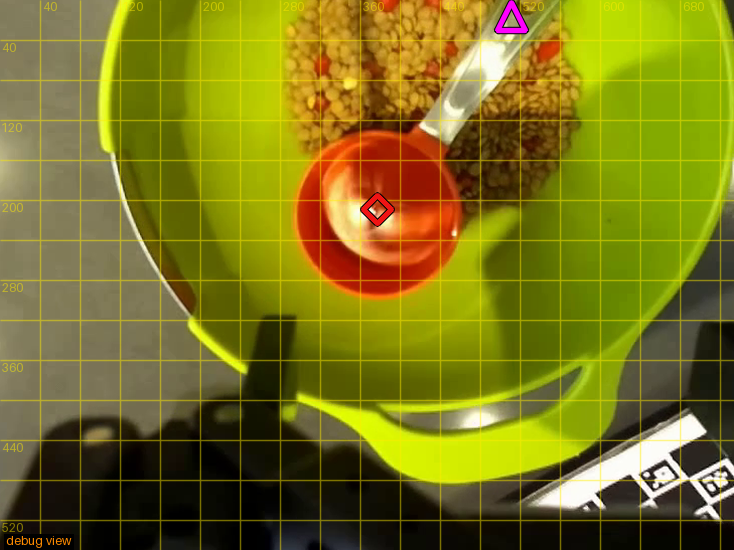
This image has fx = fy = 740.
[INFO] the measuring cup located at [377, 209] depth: 27 centimeters.
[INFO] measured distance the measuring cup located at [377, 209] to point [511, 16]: 8 centimeters.
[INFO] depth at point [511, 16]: 25 centimeters.
